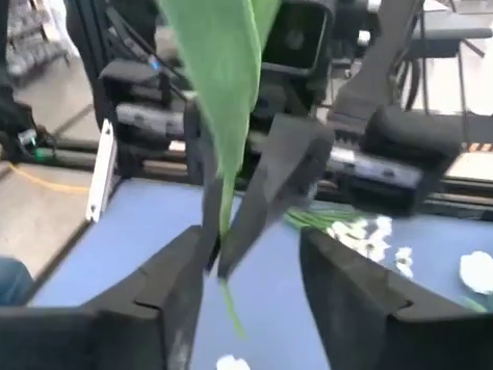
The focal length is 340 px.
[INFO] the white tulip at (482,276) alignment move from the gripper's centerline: right by 26.4 centimeters, then down by 16.0 centimeters
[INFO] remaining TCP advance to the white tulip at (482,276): 19.9 centimeters
